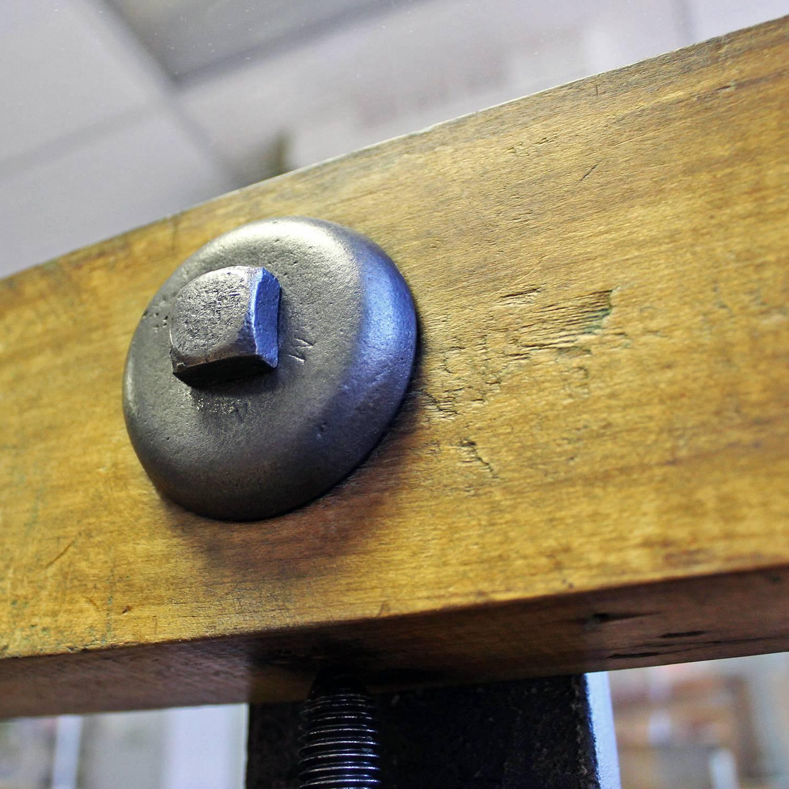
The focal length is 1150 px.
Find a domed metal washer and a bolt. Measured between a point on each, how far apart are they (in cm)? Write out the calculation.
Domed metal washer: at (269, 368), depth: about 24.3 cm
Bolt: at (225, 326), depth: about 24.2 cm
Gap in the image plane: about 1.3 cm
Depth gap = 24.3 - 24.2 = 0.1 cm
Total distance = sqrt(gap in the image plane^2 + depth gap^2) = sqrt(1.3^2 + 0.1^2) = 1.3 cm
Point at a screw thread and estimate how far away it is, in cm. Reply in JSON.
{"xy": [340, 737], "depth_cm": 25.5}
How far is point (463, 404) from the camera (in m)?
0.239
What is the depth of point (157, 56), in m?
0.339
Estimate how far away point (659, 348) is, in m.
0.225
